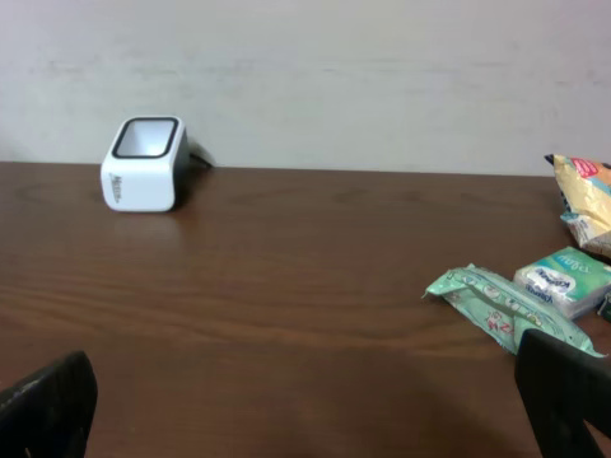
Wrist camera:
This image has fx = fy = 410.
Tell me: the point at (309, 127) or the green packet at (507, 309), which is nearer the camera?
the green packet at (507, 309)
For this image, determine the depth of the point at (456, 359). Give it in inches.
roughly 12.2 inches
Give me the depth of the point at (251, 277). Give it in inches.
roughly 15.4 inches
